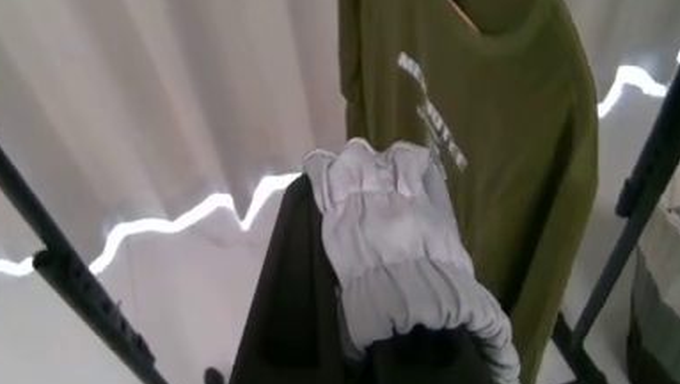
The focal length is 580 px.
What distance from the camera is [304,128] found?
4.630 feet

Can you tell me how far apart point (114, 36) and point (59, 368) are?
74.0cm

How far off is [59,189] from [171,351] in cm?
45.8

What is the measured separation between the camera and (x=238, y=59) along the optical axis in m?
1.223

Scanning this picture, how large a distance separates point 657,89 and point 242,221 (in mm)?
1177

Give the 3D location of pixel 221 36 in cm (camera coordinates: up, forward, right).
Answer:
(31.6, 116.9, -24.5)

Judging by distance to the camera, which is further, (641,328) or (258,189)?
(258,189)

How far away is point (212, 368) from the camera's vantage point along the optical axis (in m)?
1.204

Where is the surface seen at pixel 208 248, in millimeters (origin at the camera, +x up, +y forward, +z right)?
(-142, 1430, -333)

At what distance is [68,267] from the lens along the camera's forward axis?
0.561m

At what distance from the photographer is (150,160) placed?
133.6 centimetres

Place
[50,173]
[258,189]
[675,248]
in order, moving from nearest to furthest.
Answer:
[675,248] < [50,173] < [258,189]

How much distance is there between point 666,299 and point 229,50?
90.2 centimetres

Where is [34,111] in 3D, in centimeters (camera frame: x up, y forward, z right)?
(16.7, 114.2, -63.3)

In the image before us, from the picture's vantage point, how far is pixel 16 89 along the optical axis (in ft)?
3.588

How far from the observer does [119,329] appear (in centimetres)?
65.0

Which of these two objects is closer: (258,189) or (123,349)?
(123,349)

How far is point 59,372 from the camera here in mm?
1231

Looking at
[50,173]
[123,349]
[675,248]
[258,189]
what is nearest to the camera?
[123,349]

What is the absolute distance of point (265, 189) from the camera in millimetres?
1510

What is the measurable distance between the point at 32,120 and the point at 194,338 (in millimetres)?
586

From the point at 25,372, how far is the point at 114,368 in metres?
0.214

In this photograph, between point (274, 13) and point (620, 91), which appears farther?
point (620, 91)
